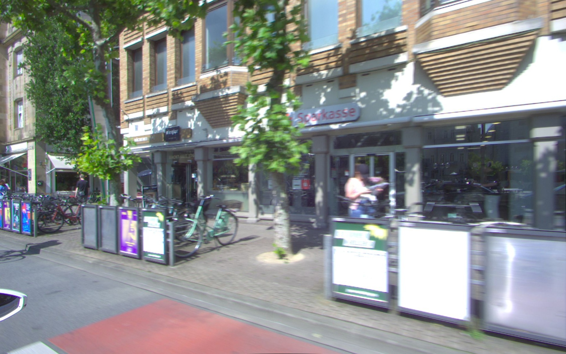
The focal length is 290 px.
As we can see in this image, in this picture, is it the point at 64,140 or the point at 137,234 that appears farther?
the point at 64,140

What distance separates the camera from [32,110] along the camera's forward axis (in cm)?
1936

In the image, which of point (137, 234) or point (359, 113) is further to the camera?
point (359, 113)

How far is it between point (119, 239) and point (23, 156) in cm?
2405

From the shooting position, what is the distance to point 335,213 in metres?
9.07

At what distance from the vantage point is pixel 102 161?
8054 millimetres

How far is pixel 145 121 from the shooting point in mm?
12870

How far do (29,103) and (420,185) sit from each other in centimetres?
2540

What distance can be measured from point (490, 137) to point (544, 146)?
259 inches

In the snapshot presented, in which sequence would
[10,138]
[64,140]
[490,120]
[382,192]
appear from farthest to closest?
1. [10,138]
2. [64,140]
3. [490,120]
4. [382,192]

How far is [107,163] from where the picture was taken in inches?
321

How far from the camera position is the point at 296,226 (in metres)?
8.87

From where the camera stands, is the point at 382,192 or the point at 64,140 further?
the point at 64,140

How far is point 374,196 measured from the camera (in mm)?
4986

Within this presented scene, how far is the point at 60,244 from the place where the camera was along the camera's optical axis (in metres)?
7.14

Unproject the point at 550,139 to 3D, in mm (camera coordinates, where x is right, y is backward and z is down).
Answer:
(5328, -5767, -826)

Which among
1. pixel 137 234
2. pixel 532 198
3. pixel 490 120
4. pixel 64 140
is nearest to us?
pixel 137 234

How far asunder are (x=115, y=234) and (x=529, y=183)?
9.62 meters

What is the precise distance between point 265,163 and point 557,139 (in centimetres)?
579

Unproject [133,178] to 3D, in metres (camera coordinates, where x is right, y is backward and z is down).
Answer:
(-7.19, -13.85, -0.15)

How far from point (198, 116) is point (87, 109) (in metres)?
10.1

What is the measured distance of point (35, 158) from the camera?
19158mm

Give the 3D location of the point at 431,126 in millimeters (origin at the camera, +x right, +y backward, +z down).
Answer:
(3615, -7052, -1298)
